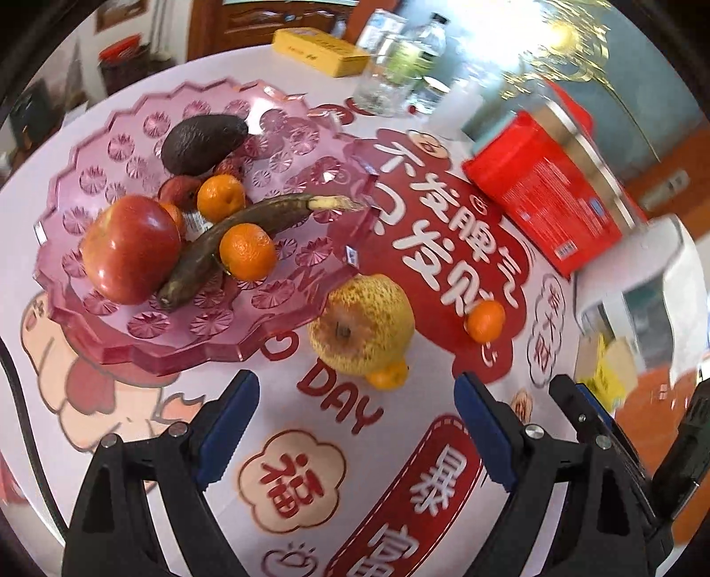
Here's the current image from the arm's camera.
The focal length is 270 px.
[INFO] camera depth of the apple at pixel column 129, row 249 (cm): 11
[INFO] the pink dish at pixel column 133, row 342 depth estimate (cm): 11
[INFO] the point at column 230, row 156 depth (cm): 20
